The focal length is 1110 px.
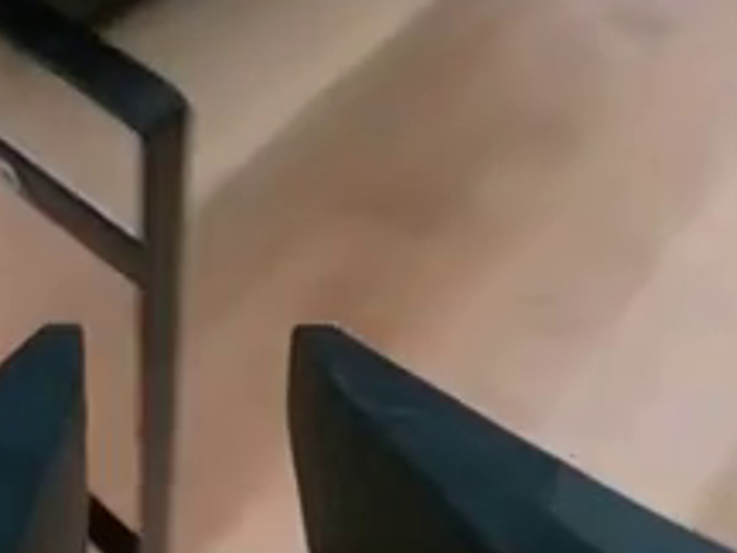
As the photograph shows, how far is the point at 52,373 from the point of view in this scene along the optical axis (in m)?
0.087

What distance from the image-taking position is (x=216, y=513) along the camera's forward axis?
1.048ft

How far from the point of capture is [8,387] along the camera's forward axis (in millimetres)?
84

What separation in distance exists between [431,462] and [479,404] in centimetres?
28.1

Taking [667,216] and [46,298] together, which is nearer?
[46,298]

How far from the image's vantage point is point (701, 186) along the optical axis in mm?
422

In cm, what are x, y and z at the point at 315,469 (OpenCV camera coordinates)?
(-0.5, 1.6, 9.8)

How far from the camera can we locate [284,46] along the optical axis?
22.2 centimetres

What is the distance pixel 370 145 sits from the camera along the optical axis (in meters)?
0.412

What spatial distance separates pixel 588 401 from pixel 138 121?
231 mm

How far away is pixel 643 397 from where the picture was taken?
36.8 cm

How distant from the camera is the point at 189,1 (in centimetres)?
22.5

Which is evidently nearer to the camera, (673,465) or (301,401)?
(301,401)

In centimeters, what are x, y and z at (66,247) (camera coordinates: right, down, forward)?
(-10.1, -0.9, 36.3)

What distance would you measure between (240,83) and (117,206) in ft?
0.127

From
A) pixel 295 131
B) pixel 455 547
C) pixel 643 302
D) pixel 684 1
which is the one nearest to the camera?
pixel 455 547

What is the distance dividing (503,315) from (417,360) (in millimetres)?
34

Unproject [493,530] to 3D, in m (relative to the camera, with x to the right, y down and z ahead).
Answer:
(0.007, 0.015, 0.069)

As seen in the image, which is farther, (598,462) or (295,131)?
(598,462)

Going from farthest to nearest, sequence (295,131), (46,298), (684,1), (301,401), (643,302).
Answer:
(684,1) > (643,302) > (46,298) > (295,131) > (301,401)

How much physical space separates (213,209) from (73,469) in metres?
0.124

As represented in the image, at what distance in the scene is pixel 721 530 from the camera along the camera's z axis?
34.6 cm

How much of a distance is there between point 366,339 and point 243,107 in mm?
163
